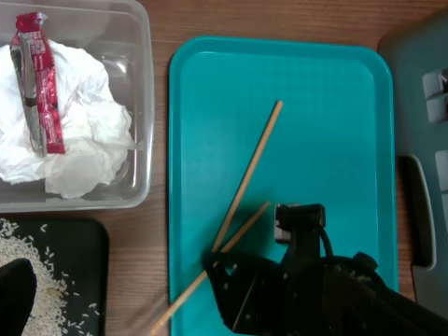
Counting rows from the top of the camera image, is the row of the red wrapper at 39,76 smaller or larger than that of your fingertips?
Smaller.

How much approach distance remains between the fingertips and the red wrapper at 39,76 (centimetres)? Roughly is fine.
21

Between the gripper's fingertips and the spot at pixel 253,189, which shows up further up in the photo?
The spot at pixel 253,189.

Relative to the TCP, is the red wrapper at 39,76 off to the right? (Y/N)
N.

